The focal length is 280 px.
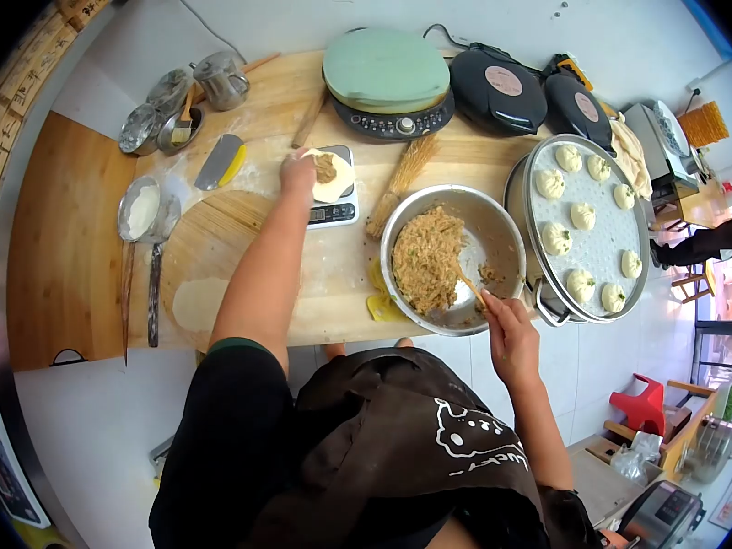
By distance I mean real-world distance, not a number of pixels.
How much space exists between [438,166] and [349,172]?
7.90 inches

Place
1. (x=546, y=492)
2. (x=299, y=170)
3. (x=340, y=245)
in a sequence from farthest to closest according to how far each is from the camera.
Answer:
(x=340, y=245)
(x=299, y=170)
(x=546, y=492)

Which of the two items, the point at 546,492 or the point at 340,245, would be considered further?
the point at 340,245

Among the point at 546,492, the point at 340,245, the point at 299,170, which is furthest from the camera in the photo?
the point at 340,245

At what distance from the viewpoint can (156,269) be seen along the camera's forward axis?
53.7cm

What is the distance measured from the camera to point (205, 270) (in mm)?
551

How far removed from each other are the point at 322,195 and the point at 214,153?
347 millimetres

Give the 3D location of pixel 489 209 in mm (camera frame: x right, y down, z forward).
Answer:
(234, -127, 490)

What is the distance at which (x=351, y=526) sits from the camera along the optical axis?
0.131 meters

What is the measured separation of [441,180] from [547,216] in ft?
0.799

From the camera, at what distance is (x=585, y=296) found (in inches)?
17.04

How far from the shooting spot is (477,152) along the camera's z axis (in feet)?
1.936

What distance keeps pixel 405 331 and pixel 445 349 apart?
0.962 m

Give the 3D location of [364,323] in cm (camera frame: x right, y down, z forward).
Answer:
(-0.3, 9.6, 54.1)

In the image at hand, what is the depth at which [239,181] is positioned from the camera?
0.581 m

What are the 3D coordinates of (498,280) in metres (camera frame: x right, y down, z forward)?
(0.262, 0.010, 0.513)

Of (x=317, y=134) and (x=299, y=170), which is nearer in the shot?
(x=299, y=170)

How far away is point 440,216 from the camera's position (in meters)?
0.552

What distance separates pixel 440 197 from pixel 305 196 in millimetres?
260

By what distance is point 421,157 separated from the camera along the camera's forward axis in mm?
568

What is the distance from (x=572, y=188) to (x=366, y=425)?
0.643 m

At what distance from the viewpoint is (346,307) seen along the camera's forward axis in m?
0.547
